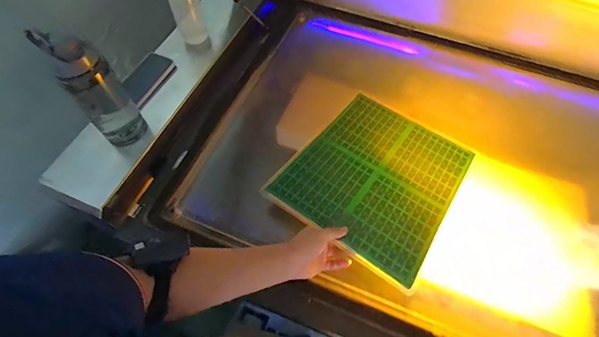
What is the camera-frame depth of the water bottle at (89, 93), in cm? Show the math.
Edges: (38, 29), (120, 147)
True size parallel to the image plane ≈ 27.1 cm
Apparent size = √((120 - 38)² + (147 - 29)²) = 144 px
Focal length ≈ 320 px
Depth = focal length × true size / apparent size = 320 × 27.1 / 144 = 60.2 cm
